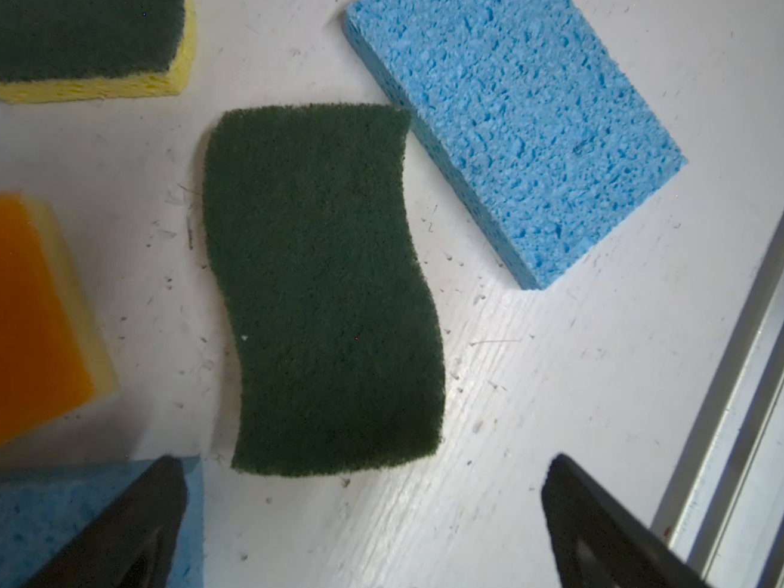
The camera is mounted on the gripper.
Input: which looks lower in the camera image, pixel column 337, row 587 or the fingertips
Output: Pixel column 337, row 587 is lower in the camera image.
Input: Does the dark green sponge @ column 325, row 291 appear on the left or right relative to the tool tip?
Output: Left, judging by the image.
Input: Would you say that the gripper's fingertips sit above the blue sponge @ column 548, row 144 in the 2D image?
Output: No.
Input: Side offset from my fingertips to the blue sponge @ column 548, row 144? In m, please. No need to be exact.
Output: Roughly 0.07 meters to the right.
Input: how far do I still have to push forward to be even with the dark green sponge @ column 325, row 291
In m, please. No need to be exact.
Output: 0.05 meters in the pointing direction.
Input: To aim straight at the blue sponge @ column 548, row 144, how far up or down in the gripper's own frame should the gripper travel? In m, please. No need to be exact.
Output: Roughly 0.05 meters up.
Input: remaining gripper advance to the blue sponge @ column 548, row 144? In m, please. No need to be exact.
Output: Around 0.09 meters forward.
